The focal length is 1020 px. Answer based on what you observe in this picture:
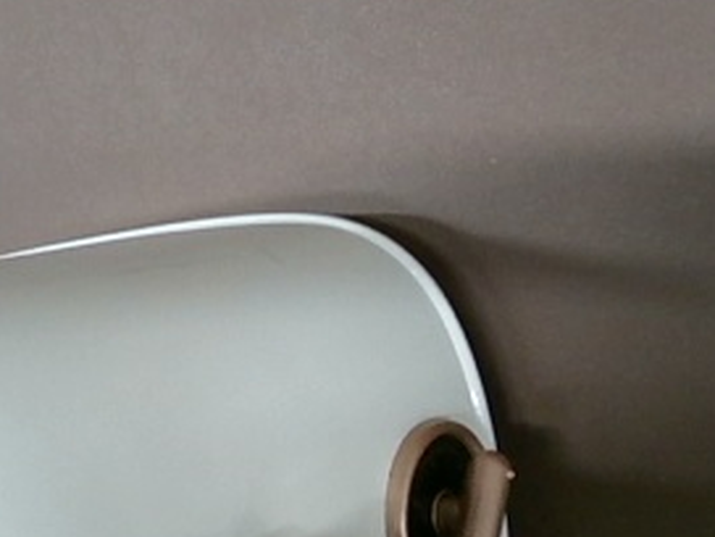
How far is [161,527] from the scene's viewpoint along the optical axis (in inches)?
6.16

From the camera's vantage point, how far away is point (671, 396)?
0.749 ft

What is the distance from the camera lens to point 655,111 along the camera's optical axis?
0.222 metres

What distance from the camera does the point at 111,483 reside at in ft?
0.506

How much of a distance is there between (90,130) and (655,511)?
0.677 feet

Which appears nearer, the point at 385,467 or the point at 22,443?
the point at 22,443

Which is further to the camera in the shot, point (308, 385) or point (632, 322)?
point (632, 322)

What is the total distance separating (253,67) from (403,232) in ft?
0.215

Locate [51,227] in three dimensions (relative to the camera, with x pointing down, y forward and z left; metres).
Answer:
(-0.014, 0.343, 0.104)

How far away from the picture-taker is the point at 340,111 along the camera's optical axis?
0.881 ft

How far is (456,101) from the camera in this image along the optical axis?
0.817 ft

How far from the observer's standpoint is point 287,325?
0.203m

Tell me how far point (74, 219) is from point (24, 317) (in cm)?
16.9

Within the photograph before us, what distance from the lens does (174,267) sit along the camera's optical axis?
8.22 inches

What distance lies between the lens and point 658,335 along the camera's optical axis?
228mm

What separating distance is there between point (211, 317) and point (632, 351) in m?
0.099

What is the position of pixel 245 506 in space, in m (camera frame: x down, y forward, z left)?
(0.041, 0.171, 0.019)

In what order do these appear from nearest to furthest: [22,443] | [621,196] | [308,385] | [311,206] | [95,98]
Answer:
1. [22,443]
2. [308,385]
3. [621,196]
4. [311,206]
5. [95,98]

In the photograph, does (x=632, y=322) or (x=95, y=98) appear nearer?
(x=632, y=322)

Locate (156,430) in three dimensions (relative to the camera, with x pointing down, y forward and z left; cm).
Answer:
(2.7, 16.5, 3.3)

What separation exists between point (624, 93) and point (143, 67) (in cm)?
15.1

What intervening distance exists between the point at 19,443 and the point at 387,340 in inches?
3.63

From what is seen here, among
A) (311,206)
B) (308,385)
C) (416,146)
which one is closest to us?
(308,385)
